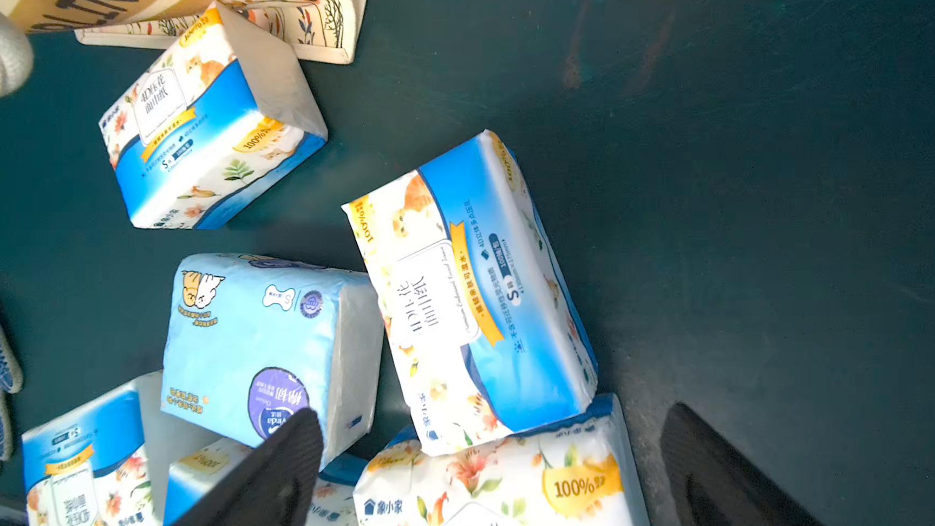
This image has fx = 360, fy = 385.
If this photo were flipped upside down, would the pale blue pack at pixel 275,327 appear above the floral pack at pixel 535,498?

no

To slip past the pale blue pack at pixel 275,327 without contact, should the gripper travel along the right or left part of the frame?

right

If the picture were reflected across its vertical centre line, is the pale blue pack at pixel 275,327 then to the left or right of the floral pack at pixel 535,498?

right

